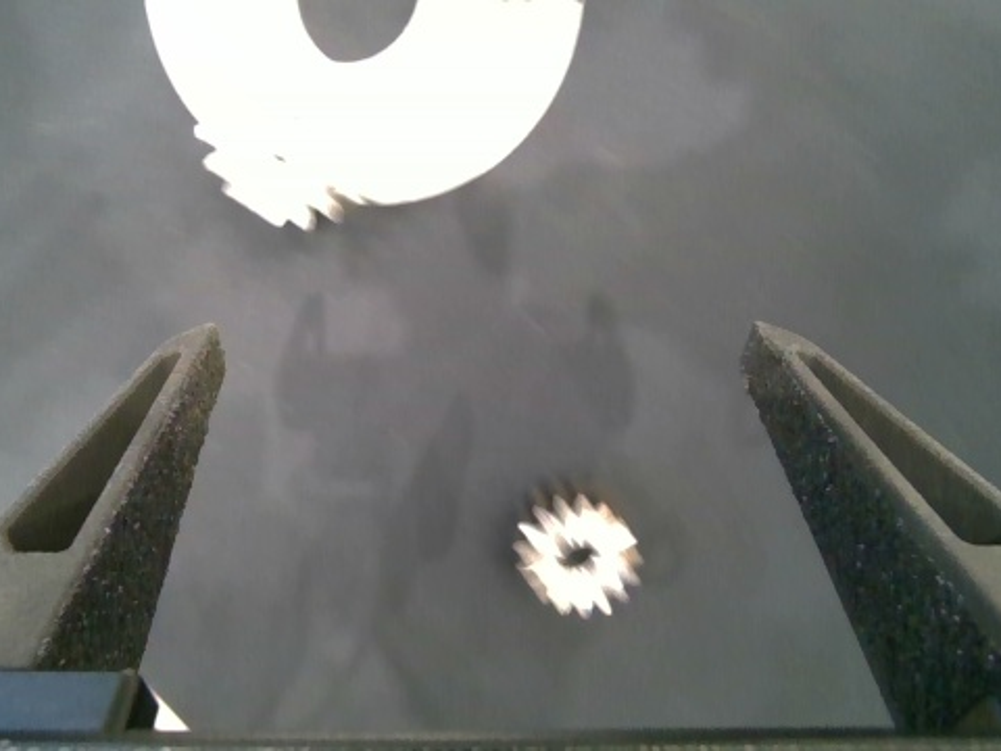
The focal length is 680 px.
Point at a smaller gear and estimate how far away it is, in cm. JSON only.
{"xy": [580, 560], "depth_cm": 24.9}
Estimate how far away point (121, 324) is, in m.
0.26
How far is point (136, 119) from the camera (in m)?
0.24
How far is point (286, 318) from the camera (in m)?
0.26
